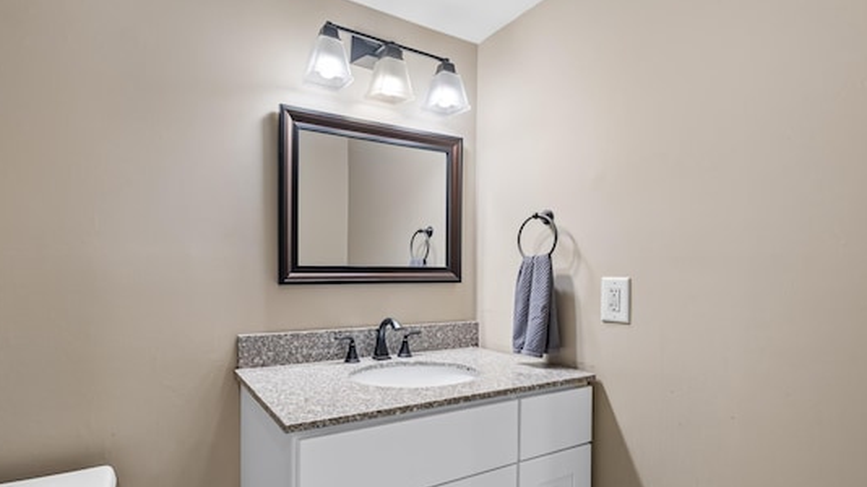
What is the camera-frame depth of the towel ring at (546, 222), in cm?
155.4
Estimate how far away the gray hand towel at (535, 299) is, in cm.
148.7
